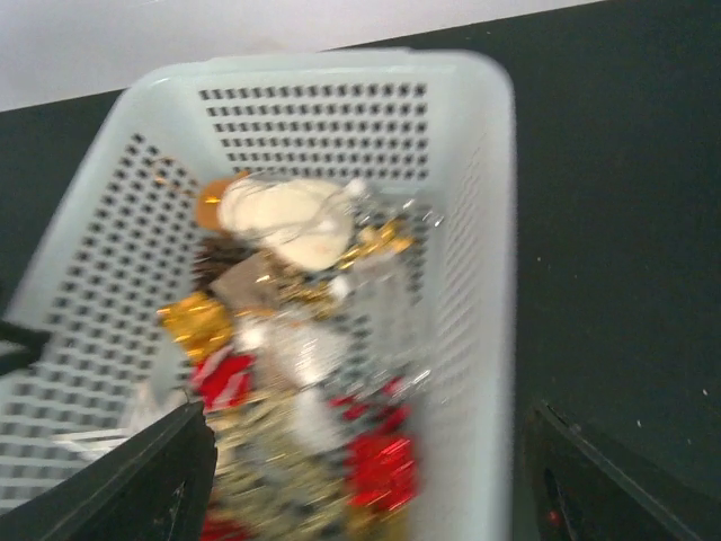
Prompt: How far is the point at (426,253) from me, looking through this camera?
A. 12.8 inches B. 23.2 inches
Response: A.

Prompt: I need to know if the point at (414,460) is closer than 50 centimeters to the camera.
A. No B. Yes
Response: B.

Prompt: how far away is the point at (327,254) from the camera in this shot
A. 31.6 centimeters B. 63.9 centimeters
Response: A.

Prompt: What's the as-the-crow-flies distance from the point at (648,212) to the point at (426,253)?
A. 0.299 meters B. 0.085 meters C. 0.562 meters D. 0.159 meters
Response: D.

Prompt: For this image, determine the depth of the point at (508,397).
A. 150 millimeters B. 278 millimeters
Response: B.

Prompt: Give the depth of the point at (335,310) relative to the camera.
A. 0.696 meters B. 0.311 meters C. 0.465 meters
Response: B.

